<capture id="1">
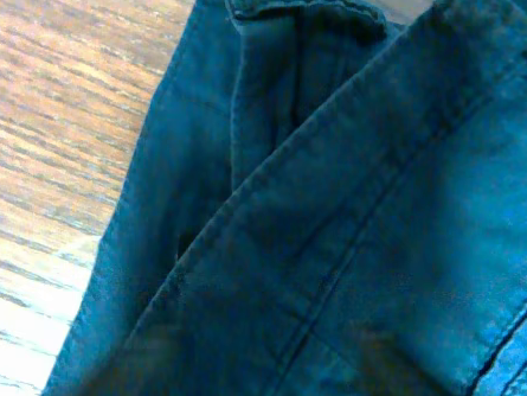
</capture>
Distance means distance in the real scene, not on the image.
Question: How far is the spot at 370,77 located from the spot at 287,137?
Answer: 4 cm

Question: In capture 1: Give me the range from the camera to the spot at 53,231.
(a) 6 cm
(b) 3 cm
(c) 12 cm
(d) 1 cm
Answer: (c) 12 cm

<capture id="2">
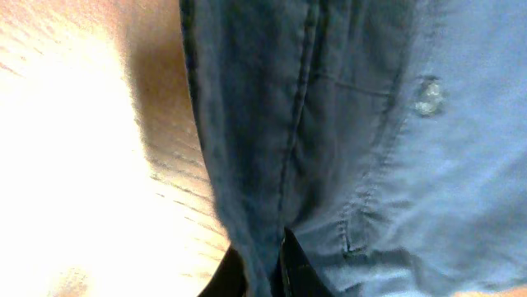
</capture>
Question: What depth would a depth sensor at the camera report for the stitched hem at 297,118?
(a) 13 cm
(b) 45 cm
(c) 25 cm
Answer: (a) 13 cm

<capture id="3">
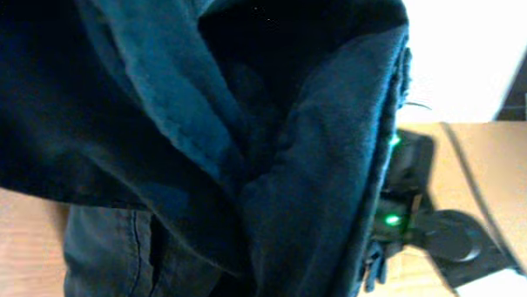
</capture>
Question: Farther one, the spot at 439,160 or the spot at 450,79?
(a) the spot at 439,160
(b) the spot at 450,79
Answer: (a) the spot at 439,160

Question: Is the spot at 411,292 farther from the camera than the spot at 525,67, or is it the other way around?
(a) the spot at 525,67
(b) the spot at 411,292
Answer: (b) the spot at 411,292

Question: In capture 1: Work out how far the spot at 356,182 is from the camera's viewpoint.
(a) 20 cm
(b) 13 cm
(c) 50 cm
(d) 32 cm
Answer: (b) 13 cm

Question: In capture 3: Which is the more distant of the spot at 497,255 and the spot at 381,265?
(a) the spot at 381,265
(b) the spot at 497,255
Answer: (a) the spot at 381,265

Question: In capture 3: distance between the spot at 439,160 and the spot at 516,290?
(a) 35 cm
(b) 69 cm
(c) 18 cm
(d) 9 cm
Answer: (b) 69 cm

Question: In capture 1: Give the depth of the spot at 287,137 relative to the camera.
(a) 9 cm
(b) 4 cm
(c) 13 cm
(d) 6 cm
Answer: (c) 13 cm

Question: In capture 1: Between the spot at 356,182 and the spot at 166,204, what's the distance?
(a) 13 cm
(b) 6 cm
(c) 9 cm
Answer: (b) 6 cm

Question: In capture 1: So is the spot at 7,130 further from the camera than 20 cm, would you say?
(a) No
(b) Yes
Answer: (a) No

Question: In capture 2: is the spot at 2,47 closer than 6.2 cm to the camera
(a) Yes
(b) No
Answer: (b) No

